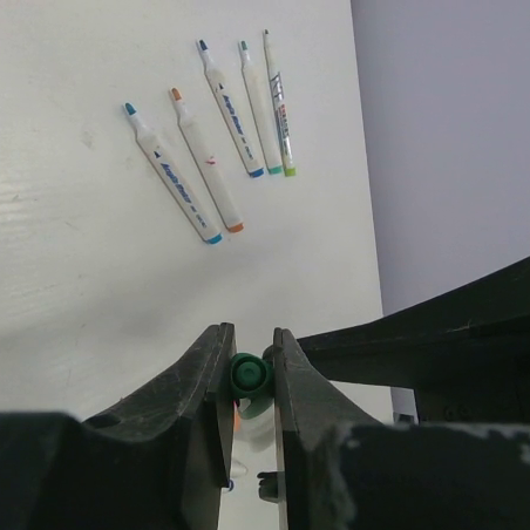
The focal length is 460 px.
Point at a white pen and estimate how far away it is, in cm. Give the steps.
Position in the image: (161, 158)
Edges: (125, 106), (216, 243)
Size in the image = sqrt((216 - 125)^2 + (243 - 106)^2) = 164 px
Physical size ≈ 10.8 cm
Depth = focal length * physical size / size in the image = 460 * 10.8 / 164 = 30.3 cm
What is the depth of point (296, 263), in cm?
45.9
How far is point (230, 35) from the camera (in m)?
0.366
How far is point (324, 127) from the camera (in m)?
0.537
